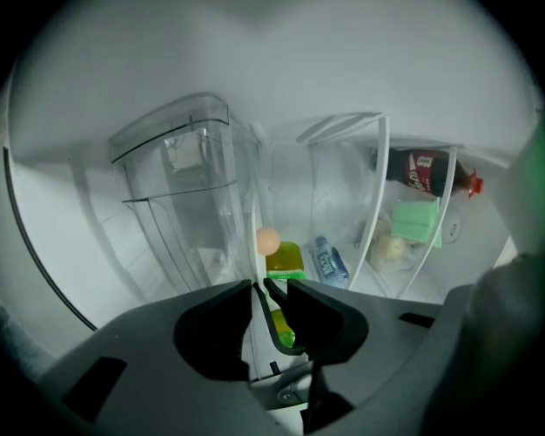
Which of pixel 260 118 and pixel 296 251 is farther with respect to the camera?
pixel 296 251

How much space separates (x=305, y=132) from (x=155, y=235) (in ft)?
0.98

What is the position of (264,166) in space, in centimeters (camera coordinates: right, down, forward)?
(-2.5, -15.7, 38.0)

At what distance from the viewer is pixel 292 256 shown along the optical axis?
1.194 ft

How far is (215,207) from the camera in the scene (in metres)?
0.11

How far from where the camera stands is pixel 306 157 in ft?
1.22

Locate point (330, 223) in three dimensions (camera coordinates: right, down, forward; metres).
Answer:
(0.217, 0.022, 0.468)

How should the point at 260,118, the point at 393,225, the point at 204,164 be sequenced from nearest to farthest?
the point at 204,164, the point at 260,118, the point at 393,225

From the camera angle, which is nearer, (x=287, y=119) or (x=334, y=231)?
(x=287, y=119)

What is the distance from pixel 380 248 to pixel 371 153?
316mm

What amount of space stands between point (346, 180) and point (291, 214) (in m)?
0.22

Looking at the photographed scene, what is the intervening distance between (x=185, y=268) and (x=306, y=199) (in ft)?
1.27

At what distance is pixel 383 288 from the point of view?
301mm

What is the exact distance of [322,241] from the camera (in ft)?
1.52

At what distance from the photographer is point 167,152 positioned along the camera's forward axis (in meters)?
0.08

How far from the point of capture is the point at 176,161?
3.39 inches

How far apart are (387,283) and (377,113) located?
17.84 inches

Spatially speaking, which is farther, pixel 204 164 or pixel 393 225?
pixel 393 225

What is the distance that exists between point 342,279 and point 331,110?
38.0cm

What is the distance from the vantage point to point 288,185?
0.41 metres

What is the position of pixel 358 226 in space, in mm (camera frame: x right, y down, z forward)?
(343, 34, 470)

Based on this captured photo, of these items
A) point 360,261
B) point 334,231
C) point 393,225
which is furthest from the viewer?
point 334,231

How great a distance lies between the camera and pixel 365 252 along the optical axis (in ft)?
0.55
